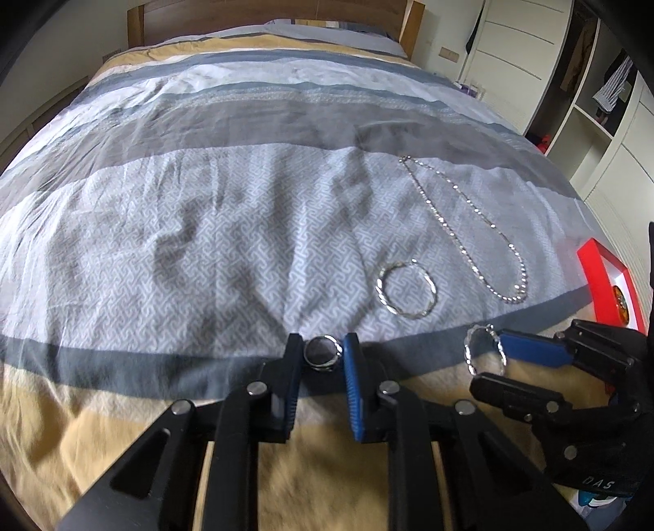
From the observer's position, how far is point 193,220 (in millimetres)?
147

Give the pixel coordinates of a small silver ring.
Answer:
(322, 352)

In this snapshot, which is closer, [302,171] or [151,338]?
[151,338]

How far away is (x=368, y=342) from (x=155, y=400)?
113 mm

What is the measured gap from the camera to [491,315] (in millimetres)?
145

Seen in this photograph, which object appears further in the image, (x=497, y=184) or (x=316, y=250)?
(x=497, y=184)

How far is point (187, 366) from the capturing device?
0.330 feet

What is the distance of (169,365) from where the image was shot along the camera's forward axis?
3.86 inches

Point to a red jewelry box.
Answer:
[609, 286]

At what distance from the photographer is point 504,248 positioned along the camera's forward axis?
181 millimetres

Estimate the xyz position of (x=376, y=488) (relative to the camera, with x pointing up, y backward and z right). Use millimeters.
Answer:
(-102, -86, 25)

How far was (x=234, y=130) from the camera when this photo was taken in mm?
221

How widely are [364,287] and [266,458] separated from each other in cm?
10.5

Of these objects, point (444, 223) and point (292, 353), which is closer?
point (292, 353)

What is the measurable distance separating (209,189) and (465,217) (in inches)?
8.37

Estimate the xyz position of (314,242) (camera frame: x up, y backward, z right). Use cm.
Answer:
(2.0, -15.6, -0.6)

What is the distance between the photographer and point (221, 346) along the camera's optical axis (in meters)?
0.110

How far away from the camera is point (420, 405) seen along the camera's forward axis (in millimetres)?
68

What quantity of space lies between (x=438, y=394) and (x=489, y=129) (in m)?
0.571
